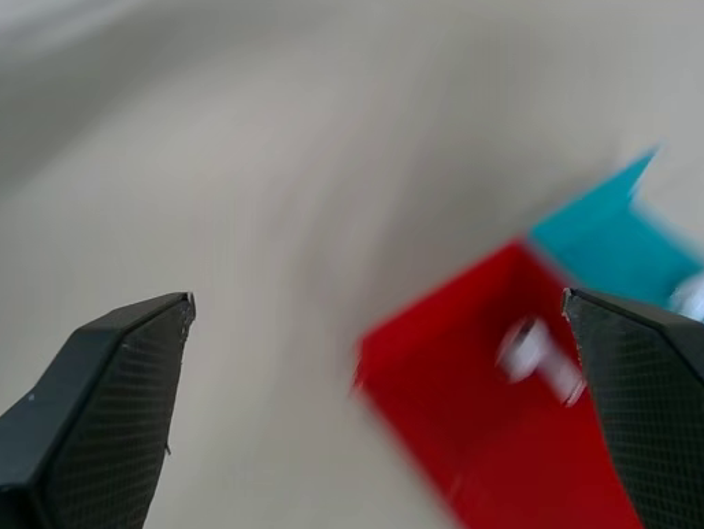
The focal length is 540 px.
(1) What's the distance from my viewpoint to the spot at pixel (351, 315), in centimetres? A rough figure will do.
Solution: It's roughly 21 centimetres from the lens.
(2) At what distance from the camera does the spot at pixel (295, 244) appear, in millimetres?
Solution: Close to 230 millimetres.
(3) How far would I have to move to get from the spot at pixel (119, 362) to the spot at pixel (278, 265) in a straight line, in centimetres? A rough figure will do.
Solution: Estimated: 15 centimetres.
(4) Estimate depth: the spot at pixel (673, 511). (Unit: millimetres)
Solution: It's roughly 69 millimetres from the lens.
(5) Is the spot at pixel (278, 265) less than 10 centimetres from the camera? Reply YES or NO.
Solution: NO
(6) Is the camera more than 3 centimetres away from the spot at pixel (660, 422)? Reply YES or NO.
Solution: YES
